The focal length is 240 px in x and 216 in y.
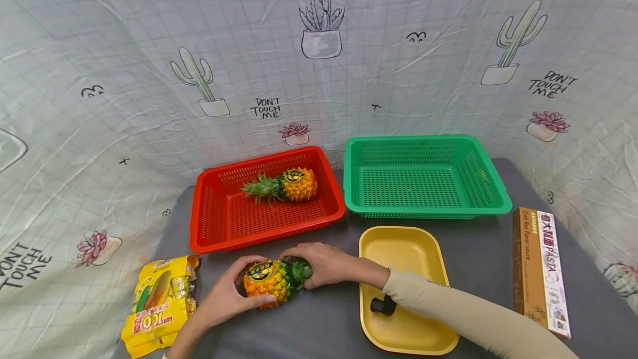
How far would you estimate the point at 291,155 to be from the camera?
27.06 inches

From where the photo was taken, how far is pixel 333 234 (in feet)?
1.986

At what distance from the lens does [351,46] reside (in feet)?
1.546

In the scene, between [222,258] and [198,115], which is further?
[222,258]

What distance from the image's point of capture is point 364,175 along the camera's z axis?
2.336ft

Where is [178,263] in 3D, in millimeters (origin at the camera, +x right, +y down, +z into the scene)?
(-315, 208, 534)

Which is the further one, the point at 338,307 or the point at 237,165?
the point at 237,165

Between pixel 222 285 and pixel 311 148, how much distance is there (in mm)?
417

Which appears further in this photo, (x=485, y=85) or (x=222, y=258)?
(x=222, y=258)

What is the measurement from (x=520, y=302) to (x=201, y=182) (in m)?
0.754

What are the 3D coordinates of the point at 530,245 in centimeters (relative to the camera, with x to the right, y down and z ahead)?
(45.0, 15.4, 49.9)

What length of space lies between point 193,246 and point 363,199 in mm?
431

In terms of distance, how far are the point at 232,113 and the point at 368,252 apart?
0.478 metres

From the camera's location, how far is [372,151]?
2.302 feet

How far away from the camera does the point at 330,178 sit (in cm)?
60.0

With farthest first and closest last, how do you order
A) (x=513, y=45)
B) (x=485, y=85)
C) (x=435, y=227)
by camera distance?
1. (x=435, y=227)
2. (x=485, y=85)
3. (x=513, y=45)

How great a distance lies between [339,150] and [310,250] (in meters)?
0.354

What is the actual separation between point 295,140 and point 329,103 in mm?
153

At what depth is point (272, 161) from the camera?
688 mm

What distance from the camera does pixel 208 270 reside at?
584mm

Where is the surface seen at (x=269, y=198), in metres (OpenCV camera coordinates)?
(-0.137, 0.058, 0.660)

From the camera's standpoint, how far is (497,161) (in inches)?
28.02

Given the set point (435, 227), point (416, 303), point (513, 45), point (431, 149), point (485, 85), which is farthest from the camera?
point (431, 149)
